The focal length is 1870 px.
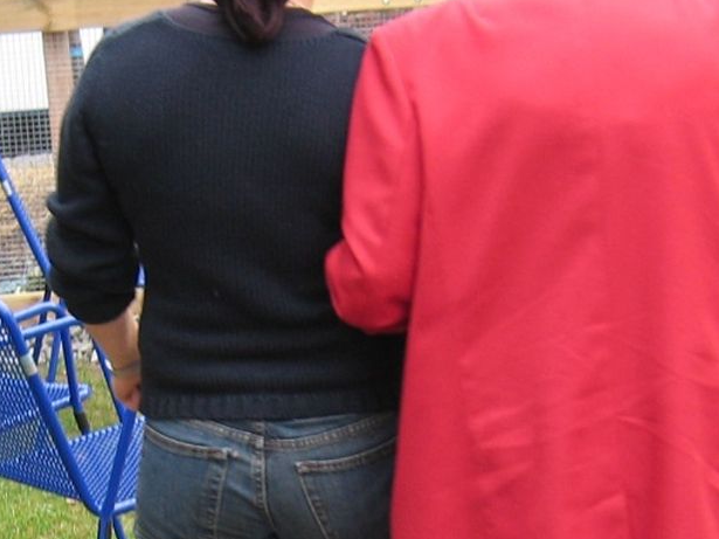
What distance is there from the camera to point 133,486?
11.7ft

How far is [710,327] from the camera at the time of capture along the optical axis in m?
2.13

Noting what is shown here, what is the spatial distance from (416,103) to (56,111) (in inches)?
161

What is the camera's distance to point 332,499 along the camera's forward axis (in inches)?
88.2

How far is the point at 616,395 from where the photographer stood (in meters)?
2.13

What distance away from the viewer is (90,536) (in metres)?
4.64

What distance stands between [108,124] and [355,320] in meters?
0.37

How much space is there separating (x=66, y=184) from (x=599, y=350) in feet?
2.21

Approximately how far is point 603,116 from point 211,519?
68 cm

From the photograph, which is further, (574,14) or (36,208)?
(36,208)

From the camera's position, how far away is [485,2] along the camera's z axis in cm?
213

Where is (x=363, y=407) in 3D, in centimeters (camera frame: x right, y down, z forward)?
(0, 16, 225)

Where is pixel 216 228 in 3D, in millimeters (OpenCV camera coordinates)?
(-167, -48, 2190)

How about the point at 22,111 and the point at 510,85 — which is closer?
the point at 510,85

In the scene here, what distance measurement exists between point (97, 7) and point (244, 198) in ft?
13.0

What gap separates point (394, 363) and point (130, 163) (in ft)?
1.32

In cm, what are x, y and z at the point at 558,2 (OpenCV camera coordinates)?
(22, -30, 211)

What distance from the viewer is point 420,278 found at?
2117 mm

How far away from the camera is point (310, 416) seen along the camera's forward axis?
2230mm

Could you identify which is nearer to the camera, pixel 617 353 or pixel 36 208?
pixel 617 353

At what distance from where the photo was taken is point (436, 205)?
6.88 ft
